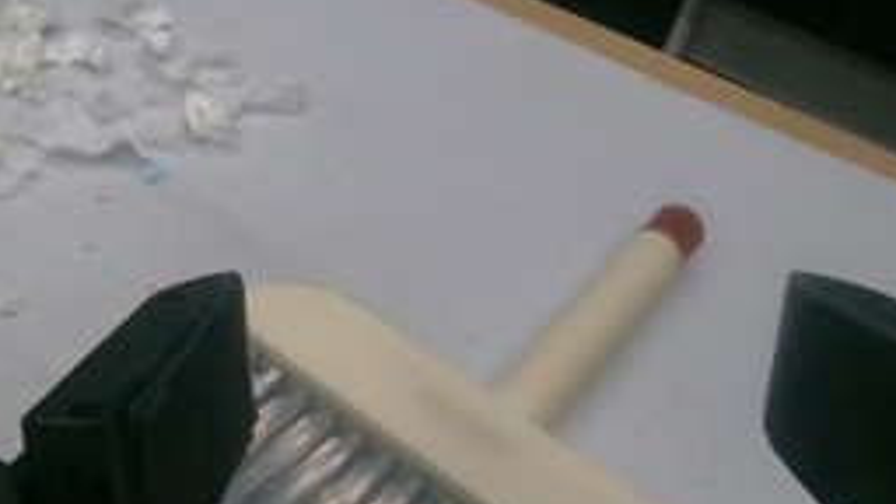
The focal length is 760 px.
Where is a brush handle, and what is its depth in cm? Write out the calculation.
Position in the image: (547, 379)
Edge pixels: (582, 293), (624, 330)
Span in pixels = √((624 − 582)² + (330 − 293)²) = 56 px
Actual span ≈ 2.0 cm
Depth = focal length × actual span / span in pixels = 760 × 2.0 / 56 = 27.1 cm
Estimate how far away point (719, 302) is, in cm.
30.2
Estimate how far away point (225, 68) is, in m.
0.348
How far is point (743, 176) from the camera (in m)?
0.382
